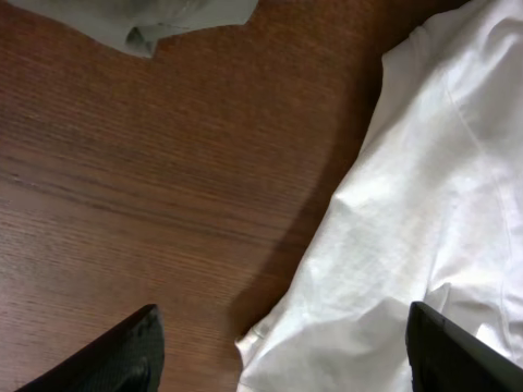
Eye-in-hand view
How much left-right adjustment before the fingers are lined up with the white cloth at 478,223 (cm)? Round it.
Right by 10 centimetres.
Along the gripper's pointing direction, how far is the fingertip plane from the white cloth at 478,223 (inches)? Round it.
3 inches.
